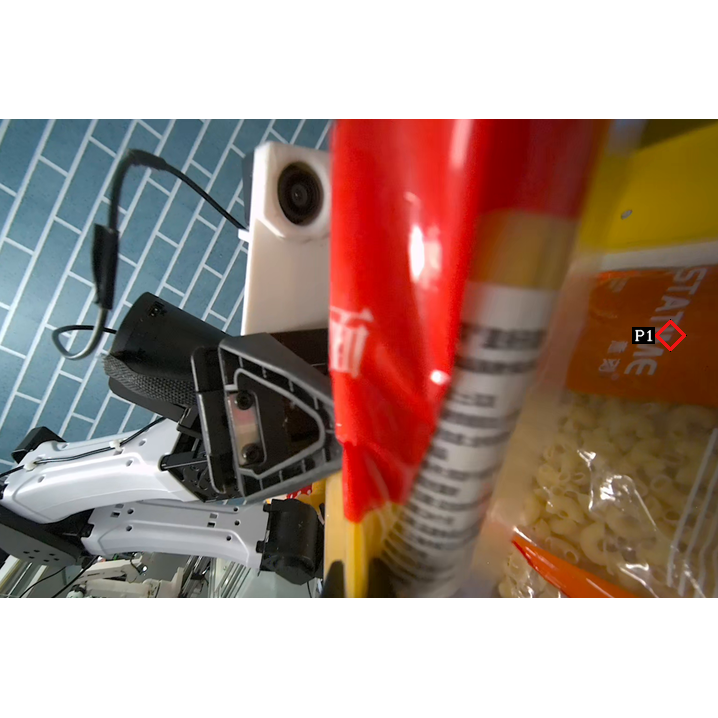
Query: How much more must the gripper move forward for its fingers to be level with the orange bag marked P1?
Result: Roughly 5.5 inches ahead of the tips.
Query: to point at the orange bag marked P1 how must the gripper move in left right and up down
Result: Shift it 8.4 inches right and 1.0 inches up.
